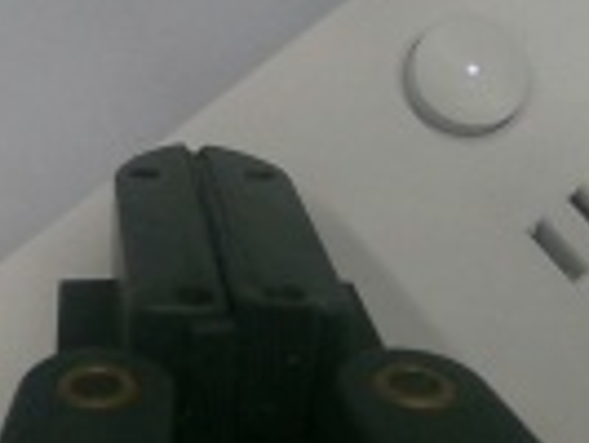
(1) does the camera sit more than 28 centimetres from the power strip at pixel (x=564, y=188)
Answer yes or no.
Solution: No.
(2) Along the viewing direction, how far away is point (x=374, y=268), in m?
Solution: ~0.115 metres.
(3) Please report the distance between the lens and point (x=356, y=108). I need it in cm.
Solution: ~11.9 centimetres.
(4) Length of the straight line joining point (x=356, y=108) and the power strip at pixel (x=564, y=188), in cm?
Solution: ~2.6 centimetres.
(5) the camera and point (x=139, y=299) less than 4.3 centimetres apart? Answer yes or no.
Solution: No.
